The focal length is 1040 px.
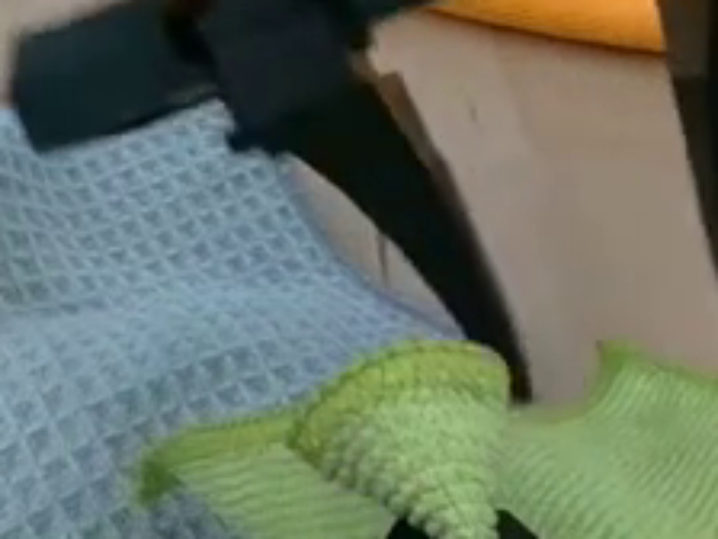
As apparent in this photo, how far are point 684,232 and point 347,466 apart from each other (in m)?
0.236

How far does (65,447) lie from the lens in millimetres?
214

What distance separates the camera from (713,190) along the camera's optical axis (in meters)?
0.197

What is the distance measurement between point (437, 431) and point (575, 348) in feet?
0.642

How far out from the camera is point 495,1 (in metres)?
0.337

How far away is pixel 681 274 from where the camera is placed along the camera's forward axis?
0.999ft

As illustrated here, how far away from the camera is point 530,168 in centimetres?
31.8

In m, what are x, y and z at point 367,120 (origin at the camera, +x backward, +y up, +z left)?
(-0.188, 0.026, -0.002)

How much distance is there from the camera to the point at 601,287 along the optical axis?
0.299 metres

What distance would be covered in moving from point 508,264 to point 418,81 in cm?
6.8

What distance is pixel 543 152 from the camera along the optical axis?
322 mm

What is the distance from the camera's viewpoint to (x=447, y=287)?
20.3 centimetres

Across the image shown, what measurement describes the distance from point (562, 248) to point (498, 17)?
0.083 meters

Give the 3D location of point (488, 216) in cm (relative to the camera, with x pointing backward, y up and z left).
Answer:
(-30.8, 1.5, -3.8)

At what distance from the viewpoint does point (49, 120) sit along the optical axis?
187 mm

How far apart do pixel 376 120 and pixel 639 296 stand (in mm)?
139

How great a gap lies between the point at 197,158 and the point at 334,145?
11.5cm

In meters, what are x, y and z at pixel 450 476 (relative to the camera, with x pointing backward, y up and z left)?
(-0.094, -0.019, -0.008)
